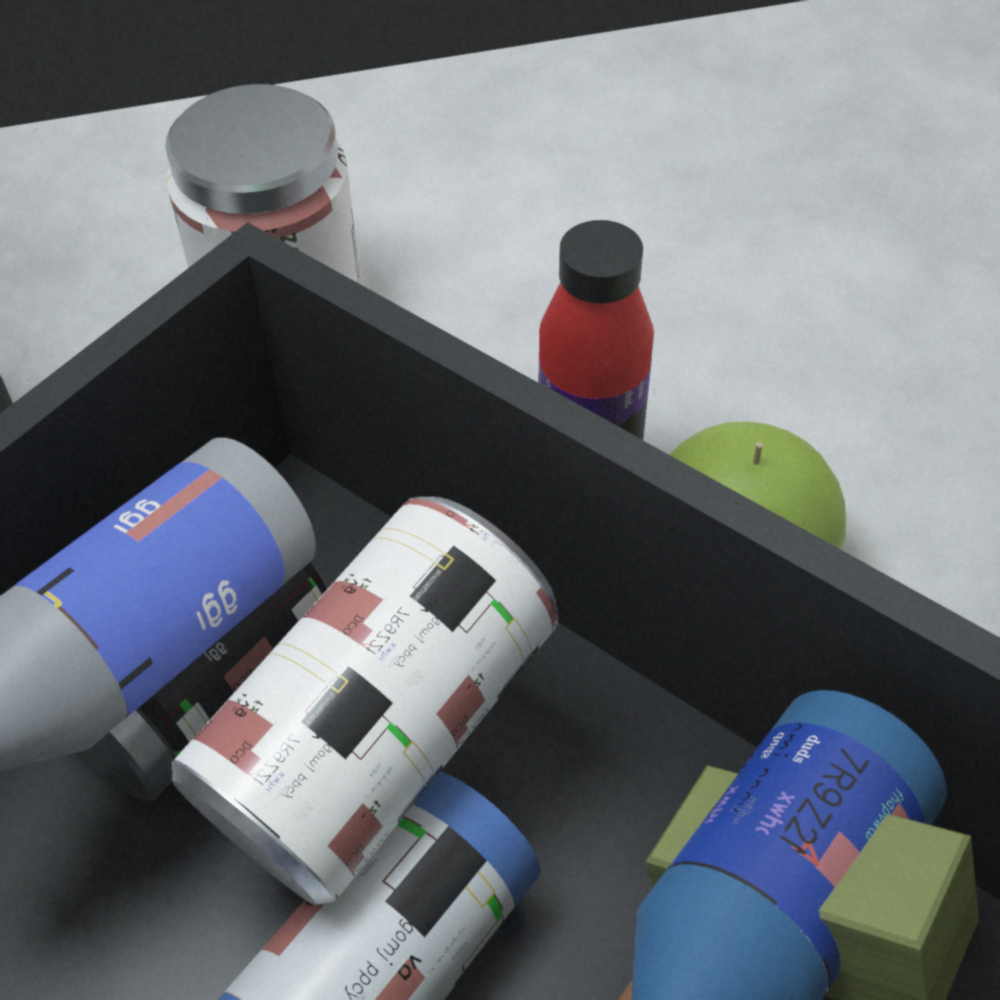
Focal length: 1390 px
> Please compute the straight-line distance between the can at 369,696 and pixel 541,352. I need it in cm. Answer in a sentence.
In the real scene, the can at 369,696 and pixel 541,352 are separated by 17.1 centimeters, point to point.
> Which object has the greater depth, the can at 369,696 or pixel 853,513? Answer in a sentence.
As for the can at 369,696 and pixel 853,513, the farther away is pixel 853,513.
> Give the depth of pixel 381,870 relative to the camera. I need it in cm. Answer in a sentence.
The camera sees pixel 381,870 at a depth of 44.0 centimeters.
> Compare the depth of pixel 316,839 and pixel 199,957. Which is farther? Answer in a sentence.
Of the two, pixel 316,839 and pixel 199,957, the farther is pixel 199,957.
> Say the depth of pixel 970,692. I need it in cm. Answer in a sentence.
The camera sees pixel 970,692 at a depth of 42.0 centimeters.
> Which is farther away in this picture, pixel 695,481 or pixel 541,352? Answer in a sentence.
Between pixel 695,481 and pixel 541,352, the more distant from the lens is pixel 541,352.
> Please give distance of pixel 316,839 from pixel 381,870. I need it in cm. Answer in a sentence.
The estimated distance from pixel 381,870 to pixel 316,839 is 4.3 centimeters.
